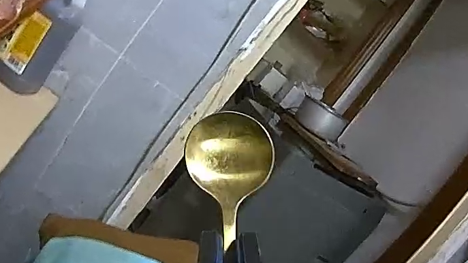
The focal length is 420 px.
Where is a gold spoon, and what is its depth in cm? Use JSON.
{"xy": [227, 149], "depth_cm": 13.9}
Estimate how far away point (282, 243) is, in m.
1.312
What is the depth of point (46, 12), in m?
0.542
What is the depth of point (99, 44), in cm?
66.5
